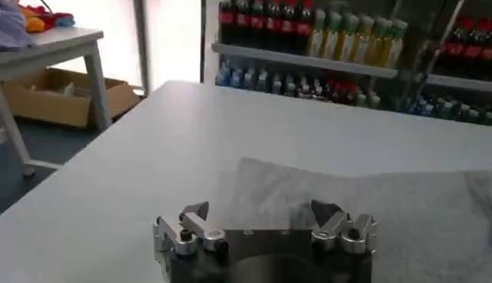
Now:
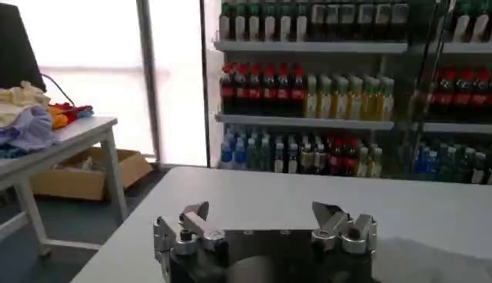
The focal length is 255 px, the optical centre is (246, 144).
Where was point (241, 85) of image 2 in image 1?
[243, 11]
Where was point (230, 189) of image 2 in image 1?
[231, 105]
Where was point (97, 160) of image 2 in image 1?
[79, 86]
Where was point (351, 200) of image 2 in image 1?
[358, 126]
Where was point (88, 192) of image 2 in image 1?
[72, 118]
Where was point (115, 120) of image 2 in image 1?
[101, 33]
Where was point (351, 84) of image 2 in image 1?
[361, 23]
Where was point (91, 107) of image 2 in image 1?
[71, 16]
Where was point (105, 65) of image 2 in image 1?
out of view
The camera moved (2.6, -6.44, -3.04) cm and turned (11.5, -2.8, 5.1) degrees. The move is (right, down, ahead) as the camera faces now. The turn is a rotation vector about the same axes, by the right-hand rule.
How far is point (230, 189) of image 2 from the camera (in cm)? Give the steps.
In image 1: (231, 105)
Lens distortion: small
Without the rotation = (231, 105) rotated by (-11.5, 2.8, -5.1) degrees = (242, 157)
Disparity in y = 157 - 189 = -32 px
Pixels from centre = 157 - 144 = 13 px
Depth = (focal length * move down - pixels from centre * move ahead) / disparity = (255 * (-6.44) - 13 * (-3.04)) / (-32) = (-1642.2 - (-39.52)) / (-32) = -1602.68 / (-32) = 50.1 cm
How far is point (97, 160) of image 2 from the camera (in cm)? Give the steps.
In image 1: (79, 86)
Lens distortion: small
Without the rotation = (79, 86) rotated by (-11.5, 2.8, -5.1) degrees = (97, 153)
Disparity in y = 153 - 160 = -7 px, too small to triangulate
Estimated depth ≈ 208.2 cm
